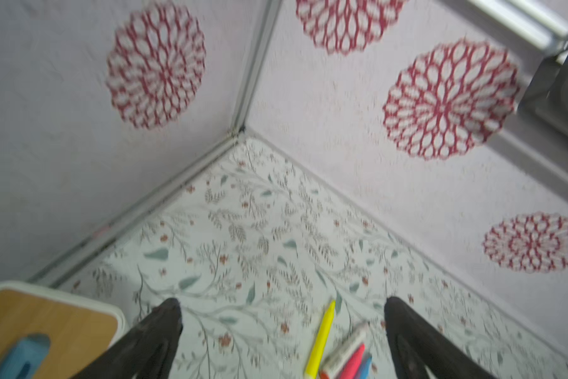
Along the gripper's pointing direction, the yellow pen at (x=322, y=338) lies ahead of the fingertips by 13 centimetres.
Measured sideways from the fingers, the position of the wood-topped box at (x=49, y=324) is 21 centimetres to the left.
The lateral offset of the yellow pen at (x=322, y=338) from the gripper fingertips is 6 centimetres to the right.
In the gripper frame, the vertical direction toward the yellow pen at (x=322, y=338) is down.
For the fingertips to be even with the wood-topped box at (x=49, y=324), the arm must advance 6 centimetres.
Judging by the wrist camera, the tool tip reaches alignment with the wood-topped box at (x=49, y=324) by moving down.
